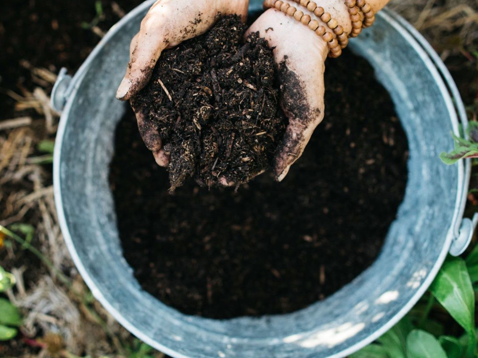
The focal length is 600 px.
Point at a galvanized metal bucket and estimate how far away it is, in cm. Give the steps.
Position in the image: (322, 317)
Opposite edges: (61, 218), (462, 201)
Span in pixels = sqrt((462 - 61)**2 + (218 - 201)**2) = 401 px
True span ~ 30.7 cm
Depth = focal length * true span / span in pixels = 600 * 30.7 / 401 = 45.9 cm
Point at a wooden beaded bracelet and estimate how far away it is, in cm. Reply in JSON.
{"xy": [307, 22], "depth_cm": 39.5}
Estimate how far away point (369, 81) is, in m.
0.482
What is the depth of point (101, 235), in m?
0.480
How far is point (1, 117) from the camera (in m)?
0.560
